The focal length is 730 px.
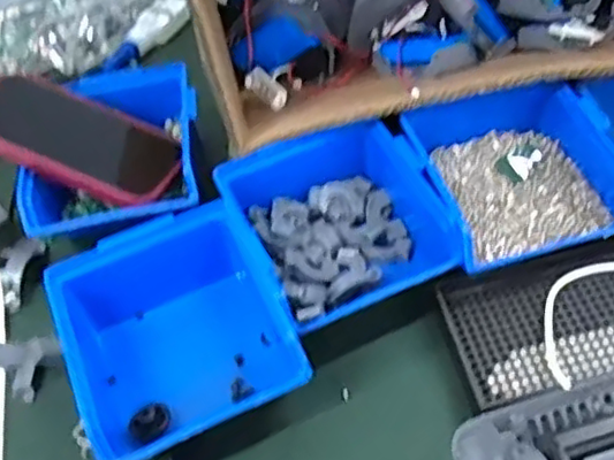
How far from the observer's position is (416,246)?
0.485 meters

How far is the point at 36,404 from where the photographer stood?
46.1cm

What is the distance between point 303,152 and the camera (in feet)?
1.633

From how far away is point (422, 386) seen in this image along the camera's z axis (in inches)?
16.53

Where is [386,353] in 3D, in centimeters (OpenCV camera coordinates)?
(4.8, 7.5, 44.1)

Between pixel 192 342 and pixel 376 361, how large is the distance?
120 millimetres

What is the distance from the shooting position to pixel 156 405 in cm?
42.7

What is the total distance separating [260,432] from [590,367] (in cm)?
19.0

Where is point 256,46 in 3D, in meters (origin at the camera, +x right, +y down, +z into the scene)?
(-0.037, -0.135, 0.537)

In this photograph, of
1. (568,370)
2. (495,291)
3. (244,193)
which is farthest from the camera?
(244,193)

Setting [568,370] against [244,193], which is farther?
[244,193]

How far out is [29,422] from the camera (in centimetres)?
45.1

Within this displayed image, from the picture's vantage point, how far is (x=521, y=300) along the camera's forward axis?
44.0 centimetres

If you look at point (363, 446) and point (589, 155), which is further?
point (589, 155)

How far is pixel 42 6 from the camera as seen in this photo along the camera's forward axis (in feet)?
2.316

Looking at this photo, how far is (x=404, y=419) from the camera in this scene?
410 mm

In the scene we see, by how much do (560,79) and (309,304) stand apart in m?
0.226

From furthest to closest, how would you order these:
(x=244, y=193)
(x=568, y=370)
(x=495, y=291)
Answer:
(x=244, y=193)
(x=495, y=291)
(x=568, y=370)

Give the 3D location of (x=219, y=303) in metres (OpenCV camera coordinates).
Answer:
(-0.058, 0.049, 0.488)

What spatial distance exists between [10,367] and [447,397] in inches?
10.90

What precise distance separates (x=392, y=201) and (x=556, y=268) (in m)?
0.122

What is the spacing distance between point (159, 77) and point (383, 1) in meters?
0.180

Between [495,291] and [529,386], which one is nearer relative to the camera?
[529,386]
